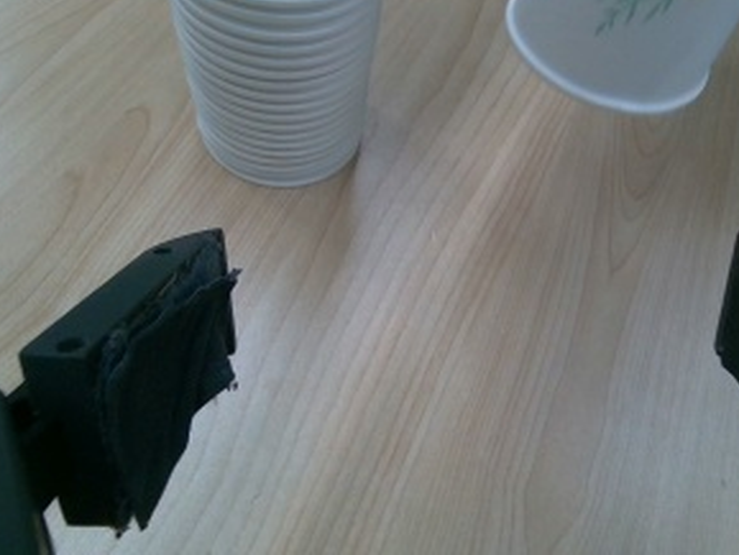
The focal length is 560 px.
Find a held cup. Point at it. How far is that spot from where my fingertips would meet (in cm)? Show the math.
Where the fingertips would meet: at (468, 258), depth ≈ 11.2 cm
Held cup: at (630, 19), depth ≈ 15.6 cm
Forward = object depth − fingertip depth = 15.6 − 11.2 = 4.4 cm
Right of the fingertips ≈ 5.0 cm
Down from the fingertips ≈ -6.7 cm
Total distance = √(forward² + right² + down²) = √(4.4² + 5.0² + (-6.7)²) = 9.4 cm
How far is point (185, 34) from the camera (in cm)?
18.5
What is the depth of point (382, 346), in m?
0.215
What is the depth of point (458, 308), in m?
0.229
